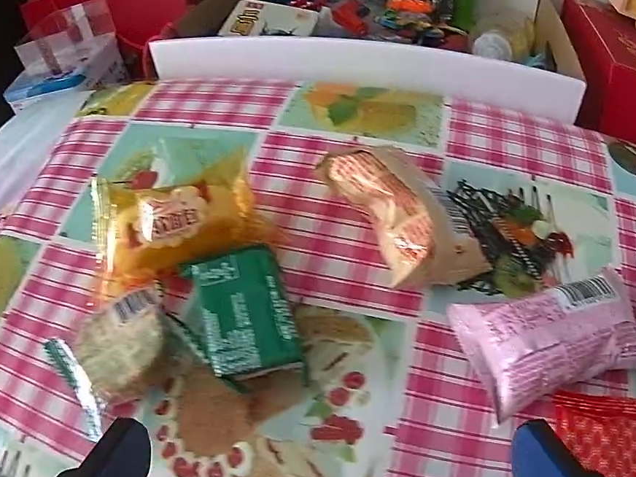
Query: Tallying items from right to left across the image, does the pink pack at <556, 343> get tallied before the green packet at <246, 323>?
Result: yes
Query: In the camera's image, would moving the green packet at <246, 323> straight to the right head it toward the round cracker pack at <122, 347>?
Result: no
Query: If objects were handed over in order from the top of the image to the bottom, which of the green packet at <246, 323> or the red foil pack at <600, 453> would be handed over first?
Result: the green packet
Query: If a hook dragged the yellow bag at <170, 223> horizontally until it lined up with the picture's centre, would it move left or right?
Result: right
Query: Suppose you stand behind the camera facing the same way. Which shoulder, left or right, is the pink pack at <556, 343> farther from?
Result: left
